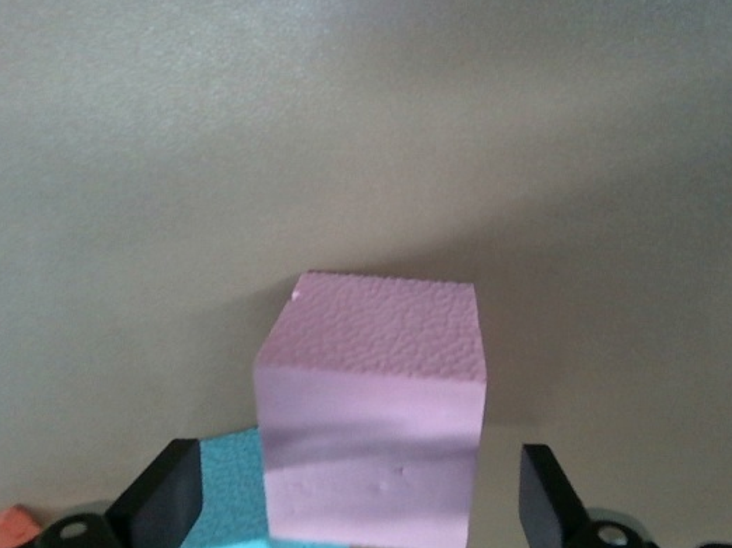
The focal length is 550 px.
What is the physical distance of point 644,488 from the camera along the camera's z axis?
22.0cm

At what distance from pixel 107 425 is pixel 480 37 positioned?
207 millimetres

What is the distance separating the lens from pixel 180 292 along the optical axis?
20.1 cm

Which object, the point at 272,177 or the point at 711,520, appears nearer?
the point at 272,177

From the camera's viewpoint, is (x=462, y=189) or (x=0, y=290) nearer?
(x=462, y=189)

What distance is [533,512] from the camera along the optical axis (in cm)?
13.4

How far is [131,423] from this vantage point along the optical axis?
9.05 inches

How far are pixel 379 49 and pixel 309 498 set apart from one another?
0.434 feet

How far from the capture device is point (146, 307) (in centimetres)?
20.6

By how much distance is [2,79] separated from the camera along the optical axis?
0.176 metres

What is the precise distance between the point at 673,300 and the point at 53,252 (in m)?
0.221

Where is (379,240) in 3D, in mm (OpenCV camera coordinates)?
(5, -11, 186)

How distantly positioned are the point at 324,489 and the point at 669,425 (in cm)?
14.0

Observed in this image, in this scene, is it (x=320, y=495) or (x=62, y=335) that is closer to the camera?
(x=320, y=495)

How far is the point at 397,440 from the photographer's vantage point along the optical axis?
0.475 ft

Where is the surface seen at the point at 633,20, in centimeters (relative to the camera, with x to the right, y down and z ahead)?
(7.7, -7.3, 15.0)

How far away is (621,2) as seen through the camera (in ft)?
0.488
